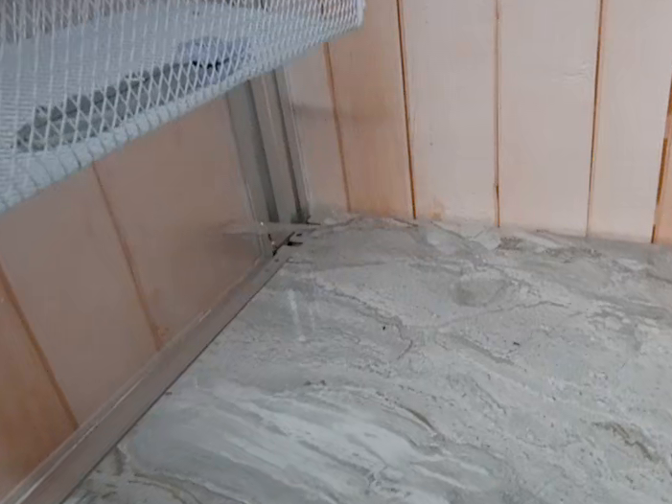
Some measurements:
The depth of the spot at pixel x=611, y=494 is 9.6 inches.
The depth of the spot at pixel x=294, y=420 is 12.6 inches.
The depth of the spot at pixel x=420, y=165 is 20.0 inches.
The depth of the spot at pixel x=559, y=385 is 12.1 inches.
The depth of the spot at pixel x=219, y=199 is 20.5 inches.
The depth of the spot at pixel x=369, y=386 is 13.1 inches.
